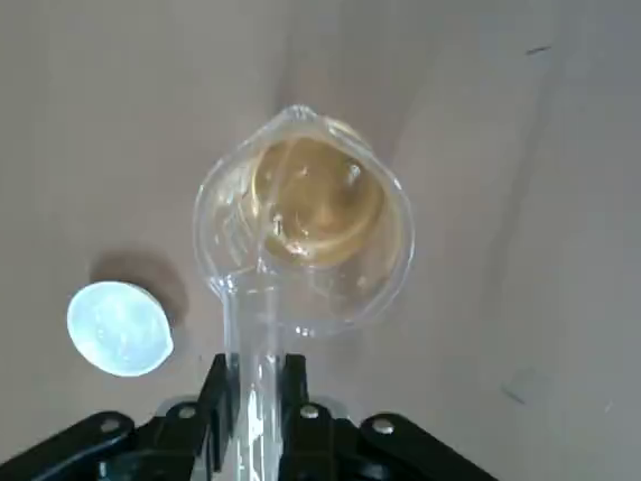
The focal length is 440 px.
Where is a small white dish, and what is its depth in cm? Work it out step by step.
Pixel: (119, 330)
Edge pixels: (80, 289), (157, 366)
Span in the image = √((157 - 80)² + (366 - 289)²) = 109 px
Actual span ≈ 6.7 cm
Distance from the camera = focal length · actual span / span in the image = 440 · 6.7 / 109 = 27.0 cm
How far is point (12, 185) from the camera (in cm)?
26.7
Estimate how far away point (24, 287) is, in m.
0.294
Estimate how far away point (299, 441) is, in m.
0.095
